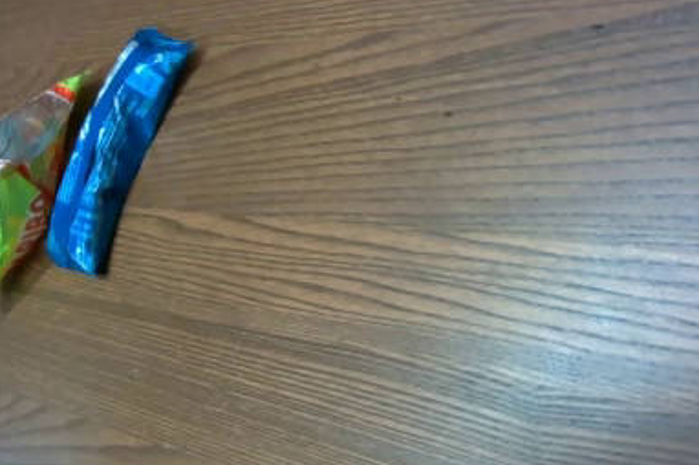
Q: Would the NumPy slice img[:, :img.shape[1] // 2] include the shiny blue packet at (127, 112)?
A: yes
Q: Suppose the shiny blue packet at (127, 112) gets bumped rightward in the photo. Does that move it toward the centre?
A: yes
